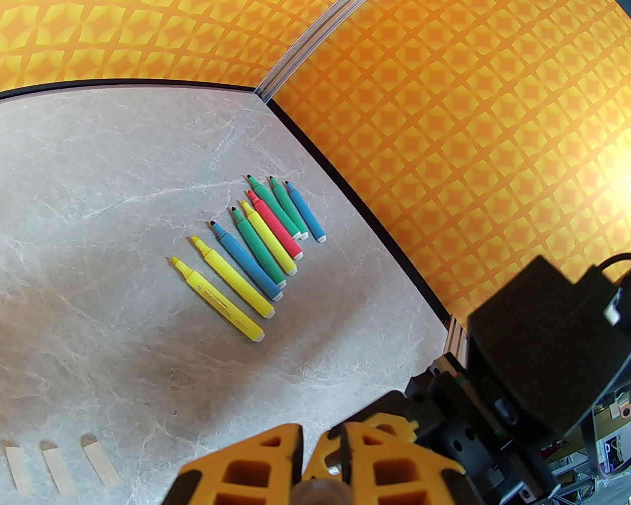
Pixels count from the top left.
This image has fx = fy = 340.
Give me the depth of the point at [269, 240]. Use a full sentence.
Looking through the camera, the point at [269, 240] is about 43 cm away.

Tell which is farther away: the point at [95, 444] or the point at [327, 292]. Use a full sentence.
Of the point at [95, 444] and the point at [327, 292], the more remote from the camera is the point at [327, 292].

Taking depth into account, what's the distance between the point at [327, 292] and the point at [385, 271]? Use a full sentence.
The vector from the point at [327, 292] to the point at [385, 271] has a length of 19 cm.

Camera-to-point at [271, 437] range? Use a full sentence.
The distance from the camera to the point at [271, 437] is 8 cm.

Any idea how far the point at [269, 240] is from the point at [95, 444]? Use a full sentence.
The Euclidean distance from the point at [269, 240] to the point at [95, 444] measures 32 cm.

